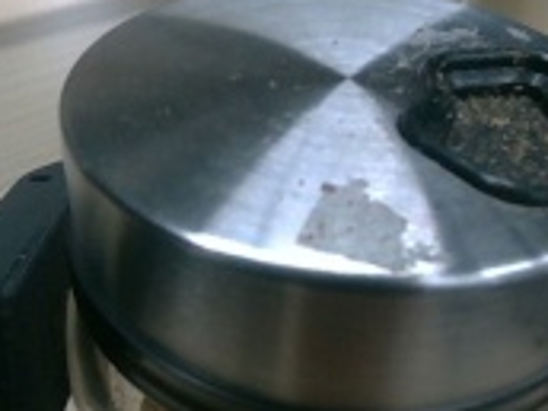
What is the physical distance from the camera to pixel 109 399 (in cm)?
6.6

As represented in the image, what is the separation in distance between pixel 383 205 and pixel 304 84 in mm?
16

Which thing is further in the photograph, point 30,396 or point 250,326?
point 30,396

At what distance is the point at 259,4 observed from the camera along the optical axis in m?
0.072

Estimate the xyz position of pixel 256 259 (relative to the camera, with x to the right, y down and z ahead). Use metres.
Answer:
(-0.001, 0.004, 0.047)

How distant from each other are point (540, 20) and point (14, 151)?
213mm

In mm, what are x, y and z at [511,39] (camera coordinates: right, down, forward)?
(23, -16, 68)

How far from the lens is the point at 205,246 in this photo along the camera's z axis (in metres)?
0.047

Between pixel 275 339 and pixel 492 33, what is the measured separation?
0.039 m

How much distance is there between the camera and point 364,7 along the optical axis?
0.072 m

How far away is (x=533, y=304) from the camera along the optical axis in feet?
0.163

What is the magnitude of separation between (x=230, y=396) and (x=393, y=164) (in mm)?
22

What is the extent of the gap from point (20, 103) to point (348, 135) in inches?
10.36

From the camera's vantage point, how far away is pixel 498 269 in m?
0.047

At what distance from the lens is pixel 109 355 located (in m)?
0.062

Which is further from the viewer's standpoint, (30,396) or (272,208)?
(30,396)

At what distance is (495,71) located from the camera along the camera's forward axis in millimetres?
62

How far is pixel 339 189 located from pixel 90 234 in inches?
0.83

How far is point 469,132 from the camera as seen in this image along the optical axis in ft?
0.183

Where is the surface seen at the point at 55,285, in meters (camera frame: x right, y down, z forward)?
(-0.024, 0.009, 0.077)
